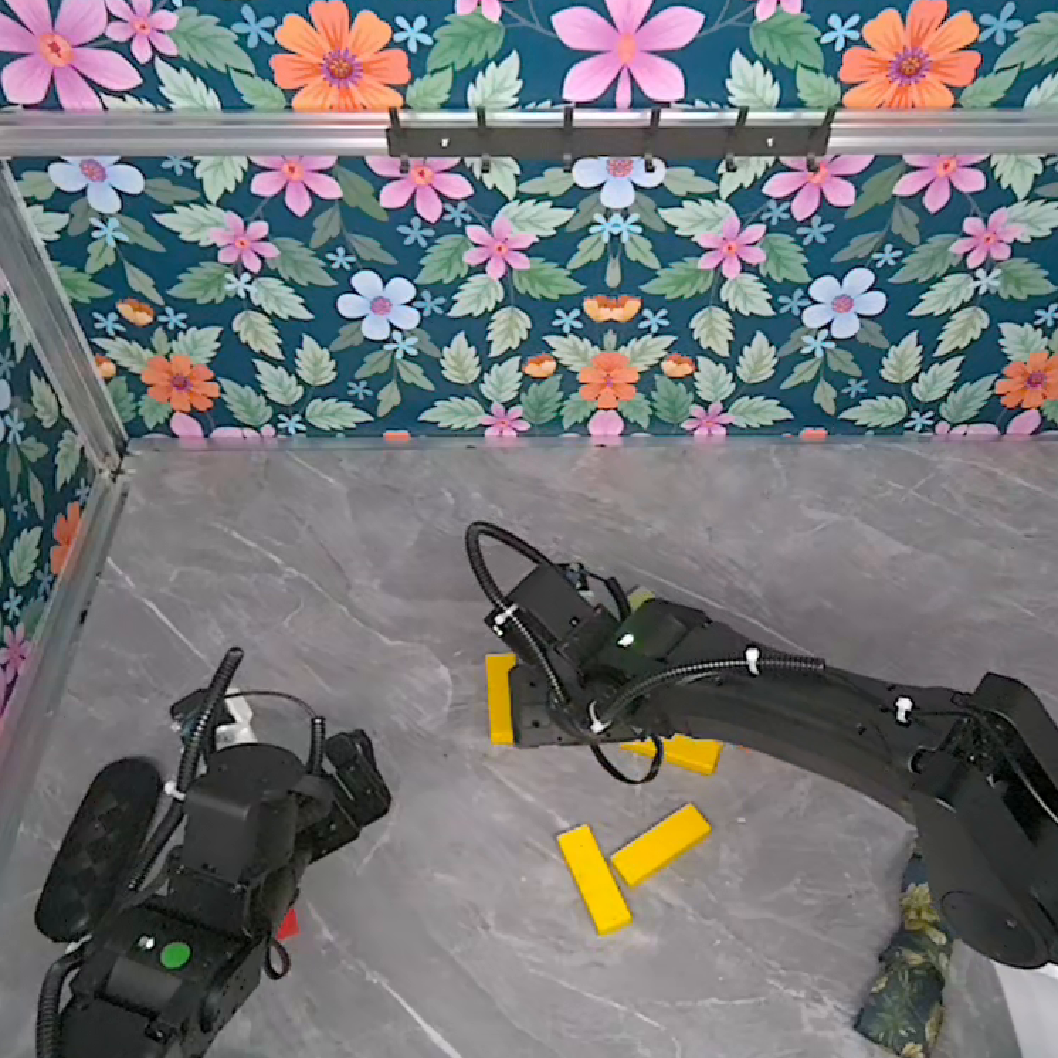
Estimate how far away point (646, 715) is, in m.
0.662
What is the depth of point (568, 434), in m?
1.256
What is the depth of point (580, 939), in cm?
87.0
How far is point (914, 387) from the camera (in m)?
1.214
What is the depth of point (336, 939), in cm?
87.0
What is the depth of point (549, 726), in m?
0.825
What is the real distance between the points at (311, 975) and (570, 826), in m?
0.249
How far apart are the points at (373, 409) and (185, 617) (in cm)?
32.7
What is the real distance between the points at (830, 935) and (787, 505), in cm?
47.8
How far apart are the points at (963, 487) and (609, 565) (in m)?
0.425
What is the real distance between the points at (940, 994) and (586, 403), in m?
0.709
